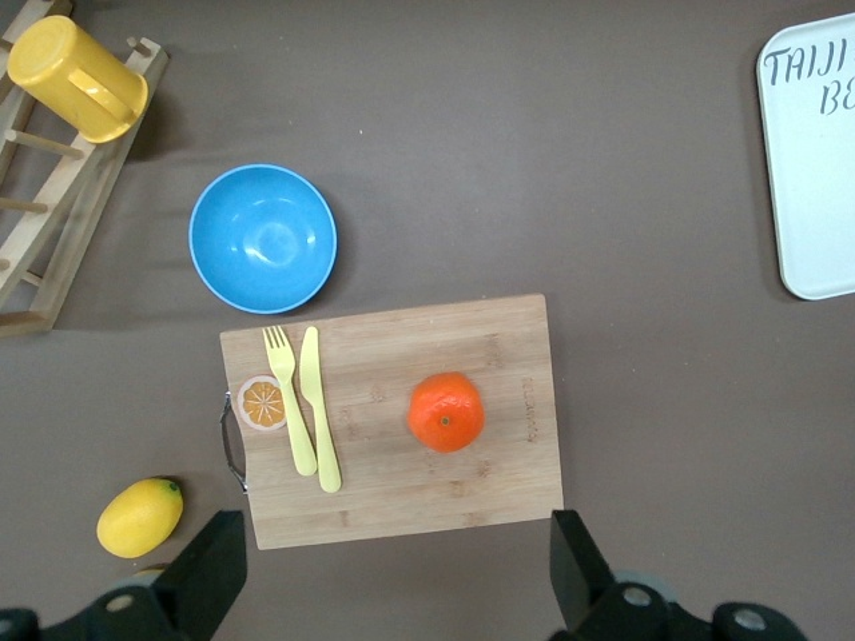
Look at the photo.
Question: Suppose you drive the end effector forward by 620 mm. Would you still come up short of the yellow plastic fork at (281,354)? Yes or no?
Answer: No.

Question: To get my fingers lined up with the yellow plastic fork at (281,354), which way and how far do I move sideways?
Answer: My estimate is 14.0 cm to the left.

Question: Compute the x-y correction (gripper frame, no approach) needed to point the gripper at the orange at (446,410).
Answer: The sideways and vertical offset from the gripper's axis to the orange at (446,410) is 2.3 cm to the right and 4.0 cm down.

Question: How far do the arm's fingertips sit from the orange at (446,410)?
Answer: Something like 30.5 cm.

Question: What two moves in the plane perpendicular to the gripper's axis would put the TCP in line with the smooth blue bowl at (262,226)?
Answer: The gripper should go 15.5 cm to the left and 12.9 cm up.

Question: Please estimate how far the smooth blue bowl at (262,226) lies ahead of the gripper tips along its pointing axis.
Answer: 35.1 cm from the fingertips.

